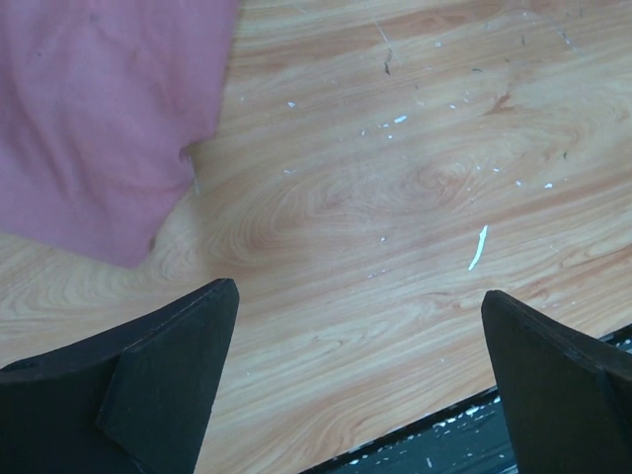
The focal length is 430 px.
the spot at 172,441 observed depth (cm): 10.6
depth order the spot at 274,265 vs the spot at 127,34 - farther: spot at 274,265
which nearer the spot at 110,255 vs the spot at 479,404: spot at 110,255
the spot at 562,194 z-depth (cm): 30.1
